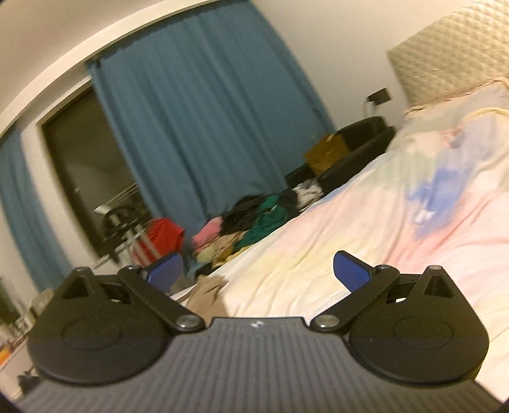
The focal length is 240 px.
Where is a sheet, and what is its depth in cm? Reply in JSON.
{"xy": [430, 201], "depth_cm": 42.4}
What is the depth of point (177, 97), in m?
1.614
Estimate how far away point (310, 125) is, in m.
1.870
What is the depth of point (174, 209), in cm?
160.5
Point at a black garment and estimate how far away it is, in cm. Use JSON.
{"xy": [241, 218], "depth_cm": 147.8}
